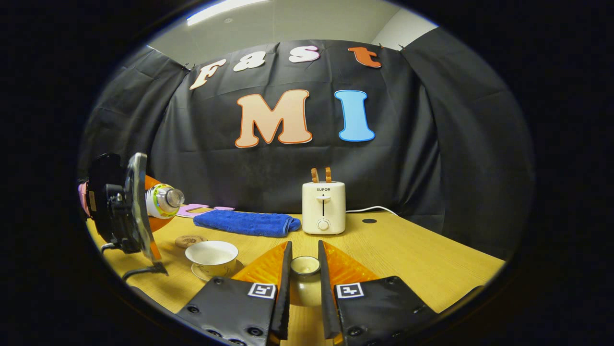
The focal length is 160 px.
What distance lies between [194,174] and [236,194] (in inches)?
12.81

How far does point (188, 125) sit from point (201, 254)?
0.997 m

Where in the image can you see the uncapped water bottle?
[164, 200]

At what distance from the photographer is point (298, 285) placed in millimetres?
90

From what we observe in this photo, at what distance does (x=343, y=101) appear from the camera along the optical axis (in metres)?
0.655

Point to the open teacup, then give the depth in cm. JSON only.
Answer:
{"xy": [212, 255], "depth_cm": 18.3}

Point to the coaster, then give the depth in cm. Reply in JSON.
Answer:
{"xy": [191, 240], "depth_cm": 29.4}

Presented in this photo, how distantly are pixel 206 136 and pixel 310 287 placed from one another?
95.4 cm

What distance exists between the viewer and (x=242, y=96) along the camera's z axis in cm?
71.9

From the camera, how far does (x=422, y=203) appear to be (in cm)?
54.2

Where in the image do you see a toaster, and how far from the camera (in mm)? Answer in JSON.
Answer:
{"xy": [324, 207], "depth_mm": 416}

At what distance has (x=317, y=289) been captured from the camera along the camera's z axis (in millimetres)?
85

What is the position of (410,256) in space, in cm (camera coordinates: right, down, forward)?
(21.0, 18.5, 22.4)

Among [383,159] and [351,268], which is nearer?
[351,268]

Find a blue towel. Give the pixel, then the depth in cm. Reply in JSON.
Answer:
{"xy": [247, 223], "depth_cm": 45.7}

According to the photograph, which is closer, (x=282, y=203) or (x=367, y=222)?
(x=367, y=222)

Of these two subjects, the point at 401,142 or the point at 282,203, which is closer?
the point at 401,142

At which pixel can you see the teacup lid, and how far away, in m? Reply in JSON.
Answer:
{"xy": [305, 266], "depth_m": 0.107}

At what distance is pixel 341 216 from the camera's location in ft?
1.368

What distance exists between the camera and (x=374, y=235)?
38.7cm

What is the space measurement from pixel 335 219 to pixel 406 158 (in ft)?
1.468

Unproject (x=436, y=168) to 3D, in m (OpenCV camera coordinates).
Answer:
(0.559, -0.042, 0.501)

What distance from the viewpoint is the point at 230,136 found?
0.730 meters
